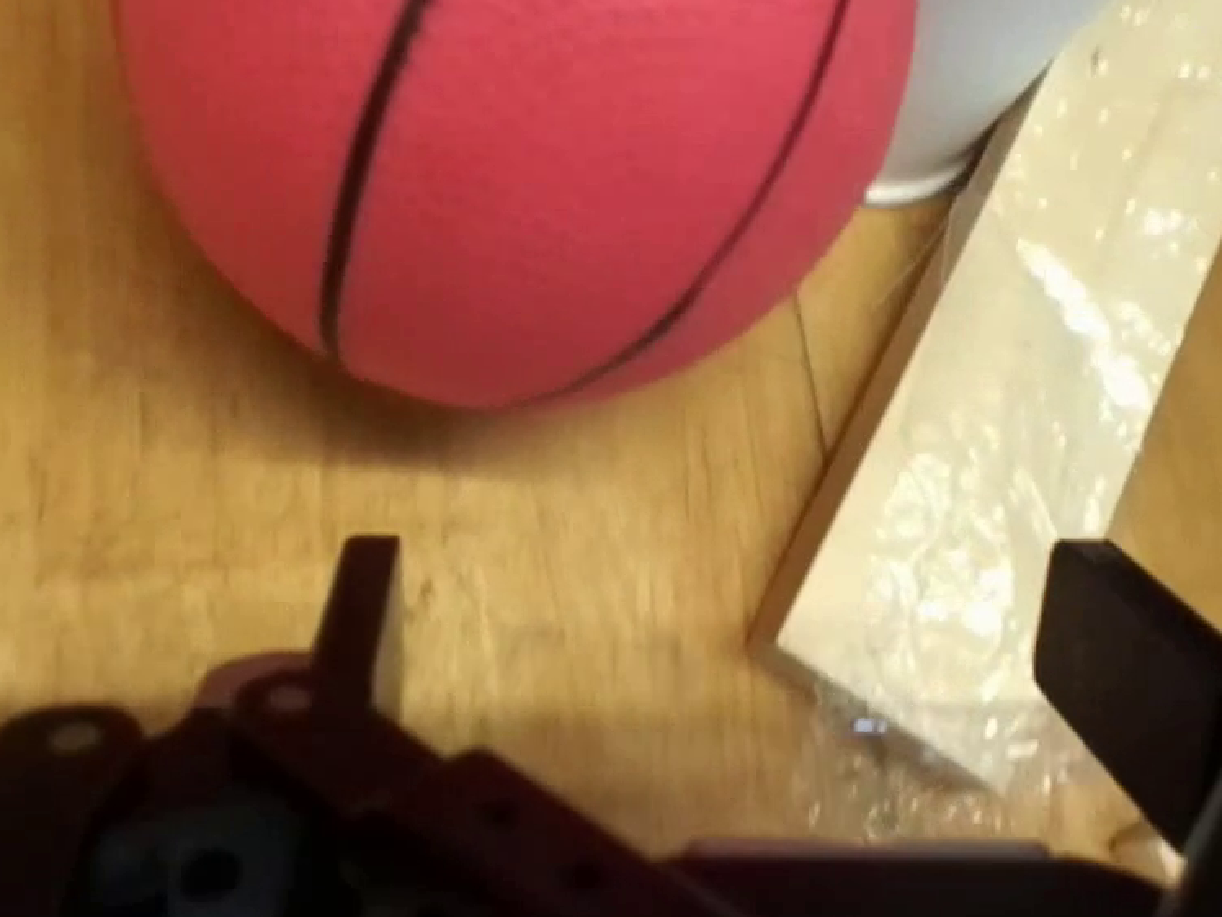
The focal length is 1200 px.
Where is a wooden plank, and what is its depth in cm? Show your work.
Location: (977, 473)
Edges: (933, 269), (1163, 378)
Apparent size = √((1163 − 933)² + (378 − 269)²) = 255 px
Physical size ≈ 5.5 cm
Distance from the camera = focal length × physical size / apparent size = 1200 × 5.5 / 255 = 25.9 cm
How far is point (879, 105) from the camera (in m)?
0.16
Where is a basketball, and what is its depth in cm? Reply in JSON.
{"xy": [513, 43], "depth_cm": 13.0}
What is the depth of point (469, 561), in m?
0.22
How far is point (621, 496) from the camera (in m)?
0.23
